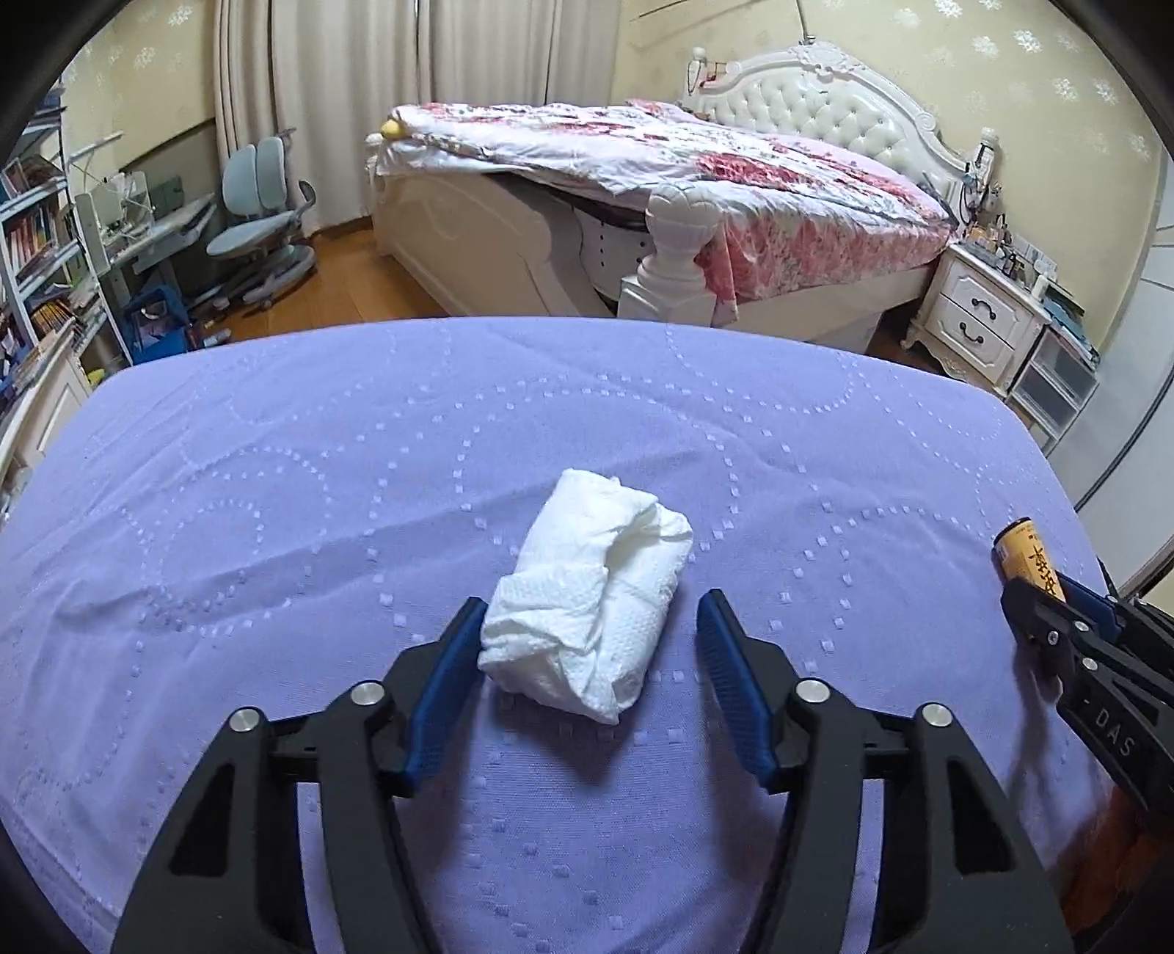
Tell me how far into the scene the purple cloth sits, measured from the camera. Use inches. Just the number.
5.5
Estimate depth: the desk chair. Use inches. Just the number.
55.3
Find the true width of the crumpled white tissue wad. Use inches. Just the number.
1.5
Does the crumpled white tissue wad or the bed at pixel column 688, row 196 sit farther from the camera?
bed
